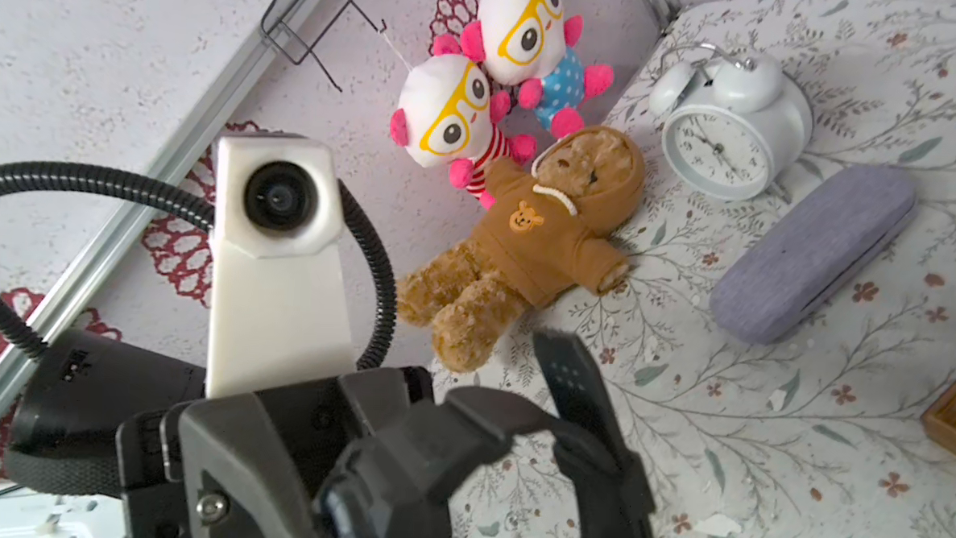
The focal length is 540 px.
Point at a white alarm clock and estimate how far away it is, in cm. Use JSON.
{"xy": [735, 115], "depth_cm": 42.5}
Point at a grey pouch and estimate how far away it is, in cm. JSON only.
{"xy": [854, 213], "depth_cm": 39.3}
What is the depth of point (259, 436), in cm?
13.9
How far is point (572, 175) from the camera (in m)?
0.560
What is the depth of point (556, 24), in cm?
63.5
